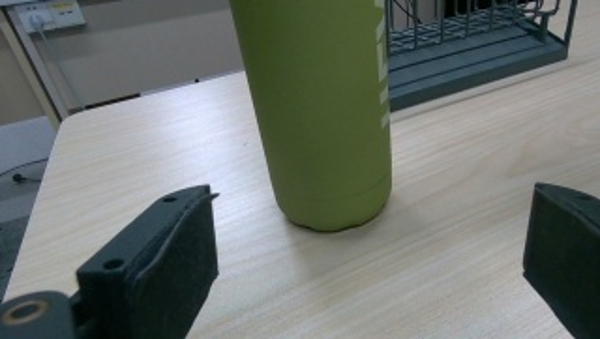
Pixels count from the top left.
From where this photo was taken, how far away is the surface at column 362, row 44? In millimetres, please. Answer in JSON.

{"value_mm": 179}

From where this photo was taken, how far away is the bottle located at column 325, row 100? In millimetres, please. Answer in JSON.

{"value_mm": 187}

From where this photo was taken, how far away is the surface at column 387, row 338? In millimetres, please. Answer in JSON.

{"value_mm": 165}

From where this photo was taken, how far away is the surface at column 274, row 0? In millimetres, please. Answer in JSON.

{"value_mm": 167}

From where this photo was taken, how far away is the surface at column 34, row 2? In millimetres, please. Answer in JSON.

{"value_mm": 1348}

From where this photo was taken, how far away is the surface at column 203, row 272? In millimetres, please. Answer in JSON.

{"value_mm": 94}

